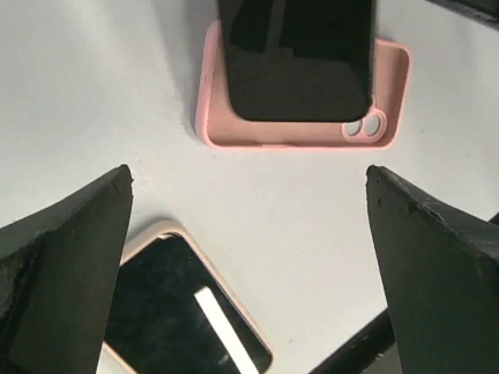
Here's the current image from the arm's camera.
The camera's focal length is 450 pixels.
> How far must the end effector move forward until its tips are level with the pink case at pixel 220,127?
3.3 in.
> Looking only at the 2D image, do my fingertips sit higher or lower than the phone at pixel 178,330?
In the 2D image, the fingertips appear higher than the phone at pixel 178,330.
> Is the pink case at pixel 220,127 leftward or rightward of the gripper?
From what I can see, left.
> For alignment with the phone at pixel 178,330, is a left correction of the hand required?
Yes
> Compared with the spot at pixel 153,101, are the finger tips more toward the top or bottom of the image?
The finger tips are nearer the bottom of the image than the spot at pixel 153,101.
